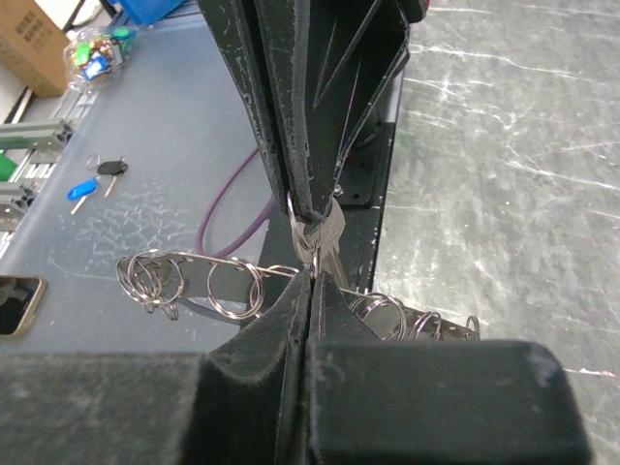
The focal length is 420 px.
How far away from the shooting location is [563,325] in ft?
1.05

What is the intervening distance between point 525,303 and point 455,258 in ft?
0.23

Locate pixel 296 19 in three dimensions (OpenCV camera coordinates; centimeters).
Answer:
(-0.3, -5.7, 11.3)

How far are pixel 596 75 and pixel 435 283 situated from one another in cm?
29.0

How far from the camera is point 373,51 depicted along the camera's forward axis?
15.1 cm

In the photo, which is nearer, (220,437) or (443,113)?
(220,437)

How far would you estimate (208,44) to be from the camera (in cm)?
67.6

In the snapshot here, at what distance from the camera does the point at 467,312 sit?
349 mm

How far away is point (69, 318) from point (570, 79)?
0.61 m

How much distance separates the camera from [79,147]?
644mm

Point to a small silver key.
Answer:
[329,243]

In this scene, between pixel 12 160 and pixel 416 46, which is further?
pixel 12 160

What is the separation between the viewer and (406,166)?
44.3cm

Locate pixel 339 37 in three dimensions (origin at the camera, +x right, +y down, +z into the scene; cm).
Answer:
(1.0, -6.3, 13.5)

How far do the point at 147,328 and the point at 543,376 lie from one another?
1.503ft

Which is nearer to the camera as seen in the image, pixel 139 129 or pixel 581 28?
pixel 581 28

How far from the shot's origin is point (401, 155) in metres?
0.45

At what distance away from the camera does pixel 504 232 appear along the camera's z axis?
1.225 ft
